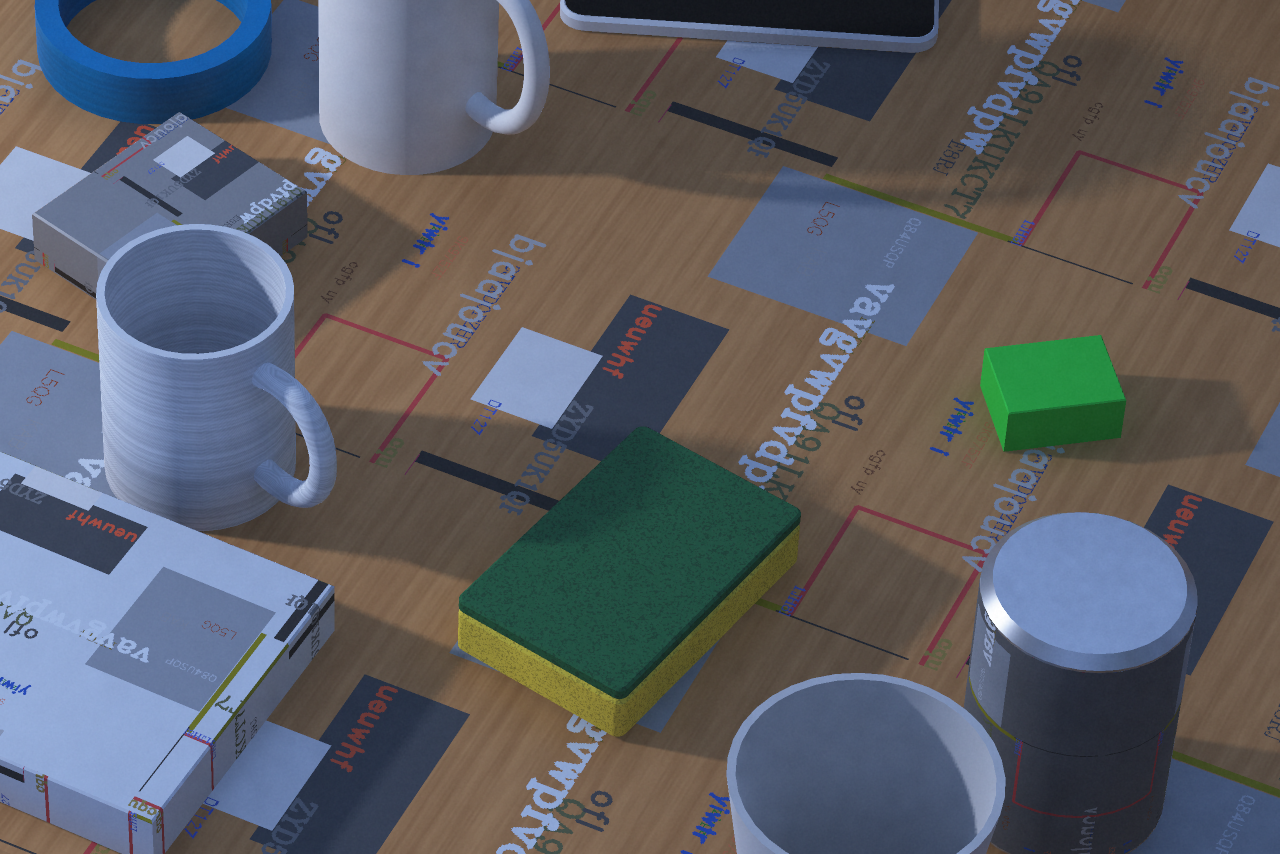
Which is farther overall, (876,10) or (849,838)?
(876,10)

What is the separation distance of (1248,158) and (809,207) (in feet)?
0.594

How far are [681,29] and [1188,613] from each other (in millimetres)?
458

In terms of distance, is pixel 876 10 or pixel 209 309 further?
pixel 876 10

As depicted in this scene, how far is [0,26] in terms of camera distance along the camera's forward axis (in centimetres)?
209.3

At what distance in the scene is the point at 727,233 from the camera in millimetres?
2022

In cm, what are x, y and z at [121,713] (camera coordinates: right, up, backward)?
(-18.1, -10.0, -179.9)

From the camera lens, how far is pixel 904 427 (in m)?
1.950

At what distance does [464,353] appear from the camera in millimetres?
1969

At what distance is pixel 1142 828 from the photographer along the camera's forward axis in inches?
70.67

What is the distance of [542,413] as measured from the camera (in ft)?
6.389

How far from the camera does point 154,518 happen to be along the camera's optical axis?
6.122 feet

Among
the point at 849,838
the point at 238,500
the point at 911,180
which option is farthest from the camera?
the point at 911,180

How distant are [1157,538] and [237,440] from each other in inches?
13.48

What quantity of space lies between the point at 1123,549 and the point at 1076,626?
0.041 metres

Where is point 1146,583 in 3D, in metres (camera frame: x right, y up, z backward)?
(0.172, -0.053, -1.745)

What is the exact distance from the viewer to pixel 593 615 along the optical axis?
6.029 ft
